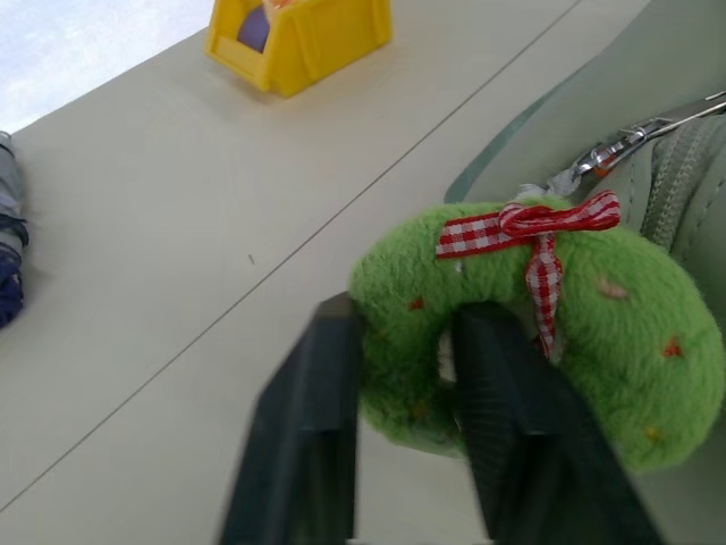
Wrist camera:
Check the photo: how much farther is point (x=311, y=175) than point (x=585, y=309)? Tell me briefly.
Relative to point (x=585, y=309), point (x=311, y=175) is further back by 264 millimeters.
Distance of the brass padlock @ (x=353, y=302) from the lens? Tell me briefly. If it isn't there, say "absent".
absent
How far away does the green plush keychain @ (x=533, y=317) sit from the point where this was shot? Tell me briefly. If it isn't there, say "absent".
From where the picture was taken, the green plush keychain @ (x=533, y=317) is about 86 millimeters away.
